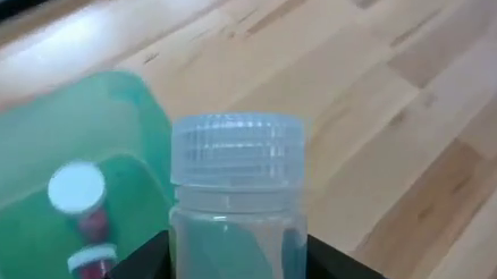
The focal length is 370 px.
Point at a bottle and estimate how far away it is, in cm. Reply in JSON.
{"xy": [236, 214], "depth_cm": 8.4}
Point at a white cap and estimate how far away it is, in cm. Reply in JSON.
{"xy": [77, 184], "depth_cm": 18.9}
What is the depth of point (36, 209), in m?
0.24
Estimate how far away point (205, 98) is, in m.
0.30
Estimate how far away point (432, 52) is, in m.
0.35
